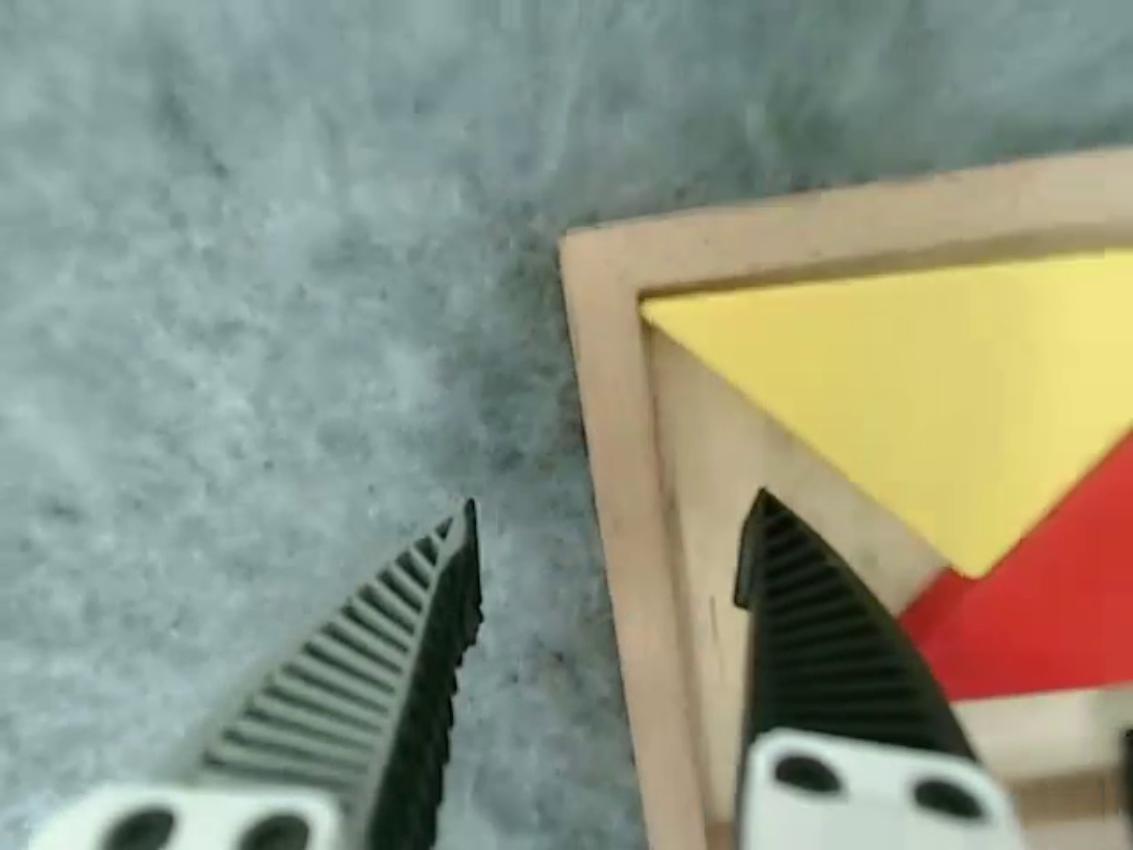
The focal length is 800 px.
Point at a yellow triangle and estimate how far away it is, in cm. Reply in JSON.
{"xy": [962, 390], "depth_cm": 12.0}
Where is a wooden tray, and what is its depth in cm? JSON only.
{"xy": [682, 452], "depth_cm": 13.1}
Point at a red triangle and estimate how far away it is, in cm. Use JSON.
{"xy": [1045, 624], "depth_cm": 12.7}
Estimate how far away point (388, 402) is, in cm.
12.7
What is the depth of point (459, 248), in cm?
12.2
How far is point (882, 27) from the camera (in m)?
0.12
